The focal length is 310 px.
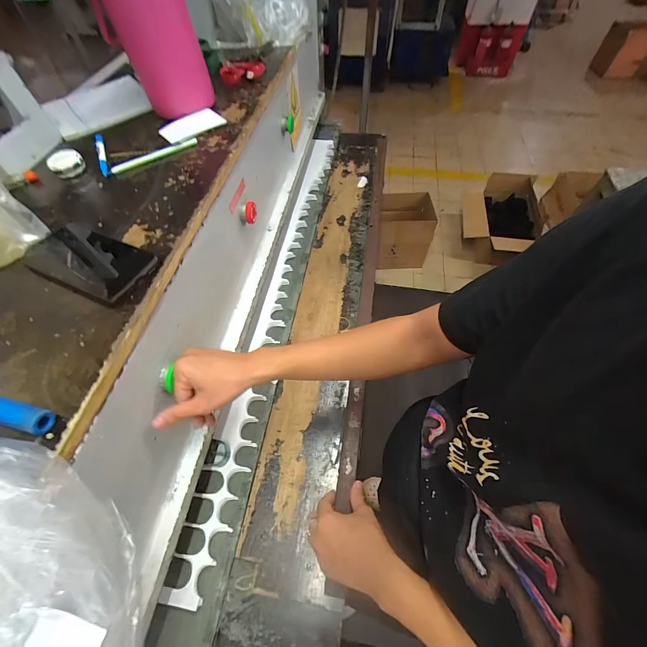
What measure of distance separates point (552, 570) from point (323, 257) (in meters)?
0.701

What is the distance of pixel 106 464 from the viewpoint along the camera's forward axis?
39.1cm

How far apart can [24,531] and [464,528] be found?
379 millimetres

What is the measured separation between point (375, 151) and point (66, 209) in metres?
0.894

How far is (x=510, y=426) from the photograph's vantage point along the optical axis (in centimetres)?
30.0

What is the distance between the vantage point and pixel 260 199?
2.104 ft

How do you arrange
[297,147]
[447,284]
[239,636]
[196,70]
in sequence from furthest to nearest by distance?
[447,284], [297,147], [196,70], [239,636]

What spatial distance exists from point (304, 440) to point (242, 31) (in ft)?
3.737

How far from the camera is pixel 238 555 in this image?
0.468 metres

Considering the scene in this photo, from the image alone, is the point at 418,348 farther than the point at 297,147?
No

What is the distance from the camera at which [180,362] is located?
14.56 inches

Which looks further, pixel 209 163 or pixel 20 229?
pixel 209 163

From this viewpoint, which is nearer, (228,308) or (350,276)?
(228,308)

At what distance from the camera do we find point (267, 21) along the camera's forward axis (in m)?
0.831

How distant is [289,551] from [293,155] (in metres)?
0.952

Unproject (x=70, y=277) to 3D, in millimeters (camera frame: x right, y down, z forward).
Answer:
(-360, -65, 439)

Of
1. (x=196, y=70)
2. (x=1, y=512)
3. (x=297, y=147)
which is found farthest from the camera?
(x=297, y=147)

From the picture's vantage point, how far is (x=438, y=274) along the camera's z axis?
2.007 metres

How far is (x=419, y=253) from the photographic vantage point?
2008 mm

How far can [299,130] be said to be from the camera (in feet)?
2.947

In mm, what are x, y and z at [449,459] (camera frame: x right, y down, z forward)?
(145, 157, 356)

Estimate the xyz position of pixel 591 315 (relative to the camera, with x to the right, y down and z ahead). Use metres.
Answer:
(0.201, -0.006, 0.232)

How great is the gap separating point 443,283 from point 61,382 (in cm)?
199.7
